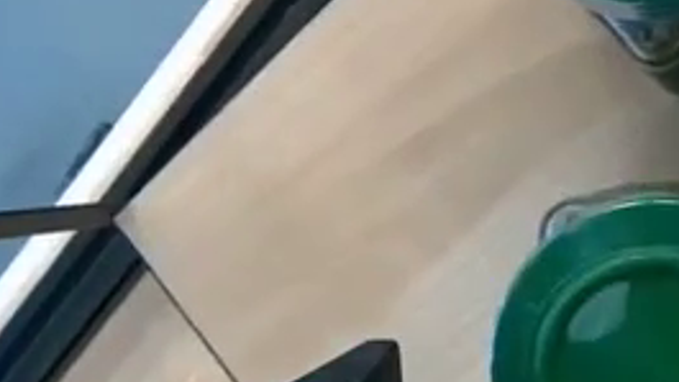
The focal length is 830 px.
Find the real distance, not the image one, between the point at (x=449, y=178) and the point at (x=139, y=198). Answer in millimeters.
About 94 millimeters.
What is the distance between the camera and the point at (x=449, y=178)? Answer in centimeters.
About 21.7 centimeters.
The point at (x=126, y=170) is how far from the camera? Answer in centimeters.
About 27.6 centimeters.
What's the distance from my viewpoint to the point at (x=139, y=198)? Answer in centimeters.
About 25.9 centimeters.
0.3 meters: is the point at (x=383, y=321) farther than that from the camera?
No.
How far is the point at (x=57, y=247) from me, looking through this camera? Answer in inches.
About 12.0 inches.
